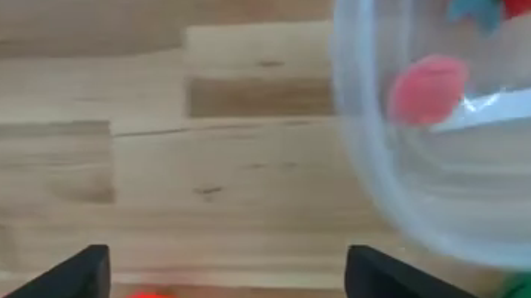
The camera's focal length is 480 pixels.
Is the pink ball wider than 8 cm in width? Yes or no?
=> no
Which way sideways should the pink ball move so that it sits halfway across the photo horizontally?
=> left
